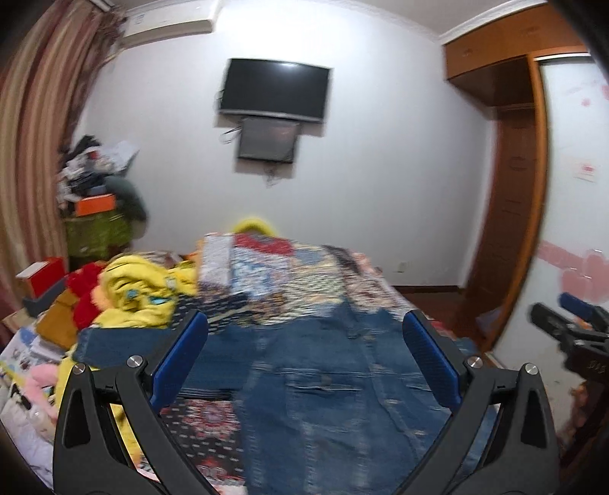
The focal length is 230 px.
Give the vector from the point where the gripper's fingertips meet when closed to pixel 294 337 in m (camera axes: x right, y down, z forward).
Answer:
(-0.020, 0.153, 0.326)

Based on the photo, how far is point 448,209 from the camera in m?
1.776

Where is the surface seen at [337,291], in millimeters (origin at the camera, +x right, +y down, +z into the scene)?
(100, 139, 714)

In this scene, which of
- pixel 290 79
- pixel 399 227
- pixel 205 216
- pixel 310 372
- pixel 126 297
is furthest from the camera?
pixel 399 227

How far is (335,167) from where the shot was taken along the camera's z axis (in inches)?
60.17

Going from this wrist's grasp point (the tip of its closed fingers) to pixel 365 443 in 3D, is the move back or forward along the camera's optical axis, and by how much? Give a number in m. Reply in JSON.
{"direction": "forward", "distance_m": 0.065}

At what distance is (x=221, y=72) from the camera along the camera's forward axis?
118.5cm

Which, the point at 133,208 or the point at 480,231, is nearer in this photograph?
the point at 133,208

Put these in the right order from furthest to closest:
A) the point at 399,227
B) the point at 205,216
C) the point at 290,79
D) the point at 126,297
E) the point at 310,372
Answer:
the point at 399,227
the point at 205,216
the point at 290,79
the point at 126,297
the point at 310,372

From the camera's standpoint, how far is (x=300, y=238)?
1669 mm

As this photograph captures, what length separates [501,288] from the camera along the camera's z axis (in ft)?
4.754

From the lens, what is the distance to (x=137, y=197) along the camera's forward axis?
1.231 metres

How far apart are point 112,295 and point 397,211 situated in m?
1.799

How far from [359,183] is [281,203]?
0.575m

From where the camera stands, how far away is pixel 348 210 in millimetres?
1647

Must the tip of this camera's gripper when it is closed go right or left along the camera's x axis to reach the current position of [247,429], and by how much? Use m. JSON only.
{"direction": "left", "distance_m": 0.080}

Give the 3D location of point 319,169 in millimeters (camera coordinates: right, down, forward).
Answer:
(102, -519, 1520)

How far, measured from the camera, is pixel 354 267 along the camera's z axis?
3.068 ft

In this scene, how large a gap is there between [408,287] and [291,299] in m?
1.671

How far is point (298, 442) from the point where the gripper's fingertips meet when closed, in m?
0.227

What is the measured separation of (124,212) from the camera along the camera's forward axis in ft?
4.019

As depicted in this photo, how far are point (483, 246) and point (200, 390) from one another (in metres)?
2.366

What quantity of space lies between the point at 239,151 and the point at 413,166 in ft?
4.187

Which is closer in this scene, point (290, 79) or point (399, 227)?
point (290, 79)

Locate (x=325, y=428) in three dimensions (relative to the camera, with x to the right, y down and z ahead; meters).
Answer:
(0.027, 0.241, 0.239)

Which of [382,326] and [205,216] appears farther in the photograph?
[205,216]

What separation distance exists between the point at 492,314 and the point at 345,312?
161.6 cm
